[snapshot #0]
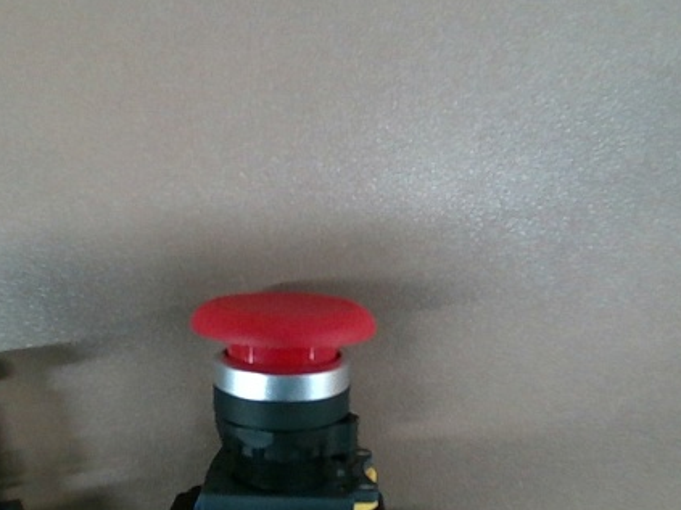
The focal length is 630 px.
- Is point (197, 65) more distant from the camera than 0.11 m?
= Yep.
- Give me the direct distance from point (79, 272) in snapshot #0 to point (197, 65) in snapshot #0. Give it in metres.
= 0.059
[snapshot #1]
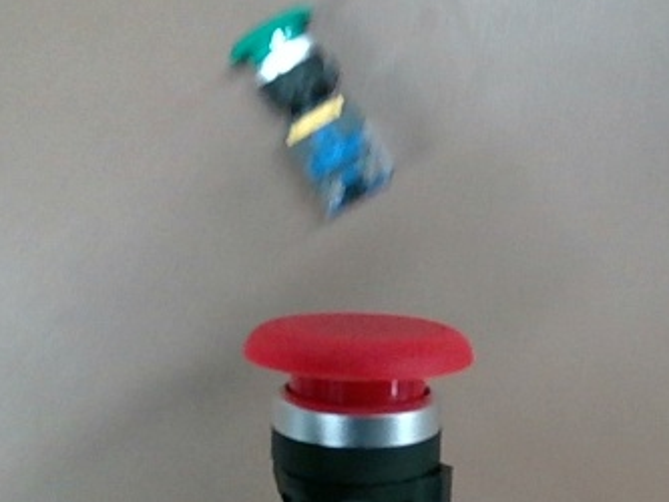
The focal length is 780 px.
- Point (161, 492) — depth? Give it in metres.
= 0.396
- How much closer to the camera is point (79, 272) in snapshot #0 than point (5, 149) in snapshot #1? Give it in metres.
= 0.212
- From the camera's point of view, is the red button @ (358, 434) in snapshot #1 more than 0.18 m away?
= Nope.
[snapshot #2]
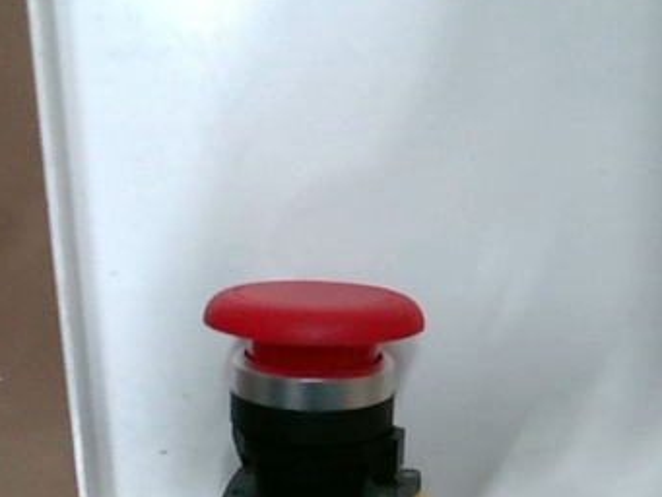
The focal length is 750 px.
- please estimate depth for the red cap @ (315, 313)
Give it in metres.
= 0.143
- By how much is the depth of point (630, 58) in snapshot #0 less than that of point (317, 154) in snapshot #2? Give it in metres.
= 0.068
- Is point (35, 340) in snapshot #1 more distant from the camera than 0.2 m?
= Yep.
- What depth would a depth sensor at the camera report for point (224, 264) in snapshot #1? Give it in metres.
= 0.368
